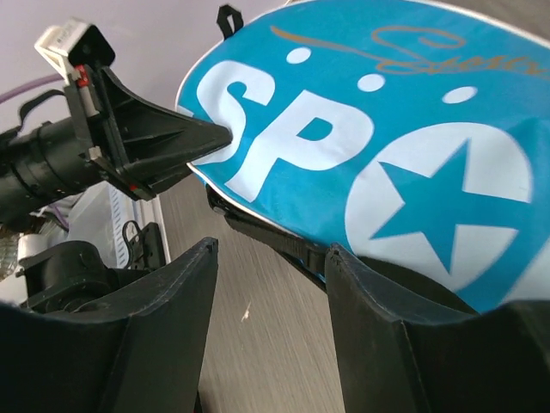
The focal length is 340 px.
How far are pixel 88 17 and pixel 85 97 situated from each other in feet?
0.857

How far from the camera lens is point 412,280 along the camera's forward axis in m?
0.188

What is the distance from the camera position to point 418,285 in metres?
0.186

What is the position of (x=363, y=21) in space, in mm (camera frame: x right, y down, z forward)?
(76, -160, 290)

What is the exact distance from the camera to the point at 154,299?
0.079 metres

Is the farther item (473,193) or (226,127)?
(226,127)

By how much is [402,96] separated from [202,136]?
15.1 cm

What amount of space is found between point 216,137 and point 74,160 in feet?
0.356

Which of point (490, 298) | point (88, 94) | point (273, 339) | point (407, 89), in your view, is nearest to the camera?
point (490, 298)

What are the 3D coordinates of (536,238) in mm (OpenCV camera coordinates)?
(133, 17, 170)

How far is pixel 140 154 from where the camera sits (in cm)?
25.8

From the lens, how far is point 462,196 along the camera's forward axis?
18.7cm

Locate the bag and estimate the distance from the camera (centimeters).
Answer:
(388,146), 21.4 centimeters

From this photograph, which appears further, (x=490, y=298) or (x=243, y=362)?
(x=243, y=362)

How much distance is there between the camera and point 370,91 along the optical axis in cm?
24.4

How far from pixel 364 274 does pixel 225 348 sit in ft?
1.021

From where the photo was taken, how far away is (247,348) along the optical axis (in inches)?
13.73

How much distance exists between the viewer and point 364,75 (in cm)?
25.5
